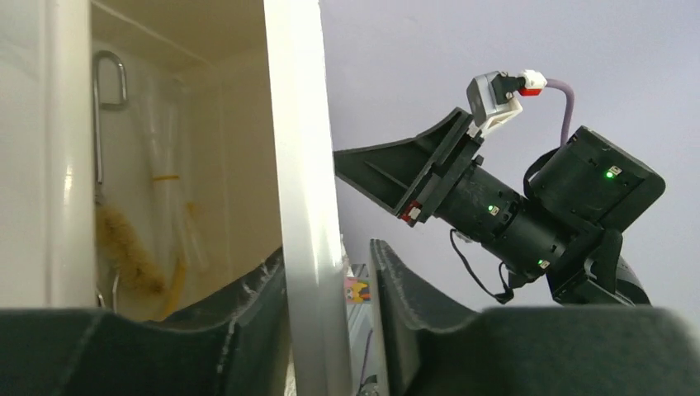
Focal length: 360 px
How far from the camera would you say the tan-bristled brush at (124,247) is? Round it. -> Approximately 0.29 m
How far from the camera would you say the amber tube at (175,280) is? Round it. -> Approximately 0.32 m
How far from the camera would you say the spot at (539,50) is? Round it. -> Approximately 0.49 m
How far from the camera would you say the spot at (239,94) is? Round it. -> Approximately 0.34 m
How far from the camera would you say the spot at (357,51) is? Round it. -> Approximately 0.56 m
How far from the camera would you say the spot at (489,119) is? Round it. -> Approximately 0.29 m
